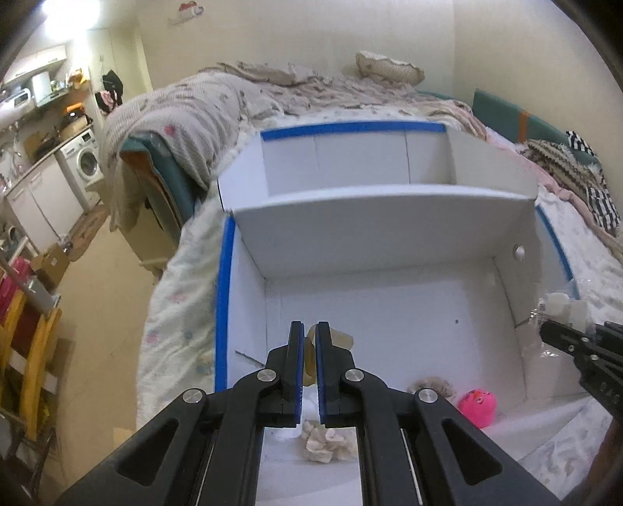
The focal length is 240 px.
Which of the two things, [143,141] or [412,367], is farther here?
[143,141]

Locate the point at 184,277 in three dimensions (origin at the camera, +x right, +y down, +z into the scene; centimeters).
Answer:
(-18.2, 1.8, 31.8)

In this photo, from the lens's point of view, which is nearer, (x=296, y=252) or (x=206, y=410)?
(x=206, y=410)

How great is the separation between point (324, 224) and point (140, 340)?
990mm

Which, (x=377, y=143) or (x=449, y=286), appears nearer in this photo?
(x=449, y=286)

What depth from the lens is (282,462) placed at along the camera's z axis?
18.0cm

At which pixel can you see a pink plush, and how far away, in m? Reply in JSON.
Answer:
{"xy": [477, 407], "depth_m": 0.163}

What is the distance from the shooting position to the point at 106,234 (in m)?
1.34

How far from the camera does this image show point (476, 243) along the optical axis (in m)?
0.24

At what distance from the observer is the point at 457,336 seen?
0.23 meters

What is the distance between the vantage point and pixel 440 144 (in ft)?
1.16

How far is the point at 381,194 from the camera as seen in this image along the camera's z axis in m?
0.18

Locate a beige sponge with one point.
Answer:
(340, 339)

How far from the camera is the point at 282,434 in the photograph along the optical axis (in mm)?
178

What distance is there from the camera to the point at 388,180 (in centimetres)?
38.5

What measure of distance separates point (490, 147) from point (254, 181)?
0.35m

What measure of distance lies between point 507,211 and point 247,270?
288mm

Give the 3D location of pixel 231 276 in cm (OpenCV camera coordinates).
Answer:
(-5.8, 0.9, 17.4)

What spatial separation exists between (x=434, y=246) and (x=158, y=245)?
90.2 centimetres

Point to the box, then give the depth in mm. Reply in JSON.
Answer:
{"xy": [224, 296], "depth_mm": 161}

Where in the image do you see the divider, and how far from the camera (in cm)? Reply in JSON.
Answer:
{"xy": [382, 229], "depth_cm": 22.1}
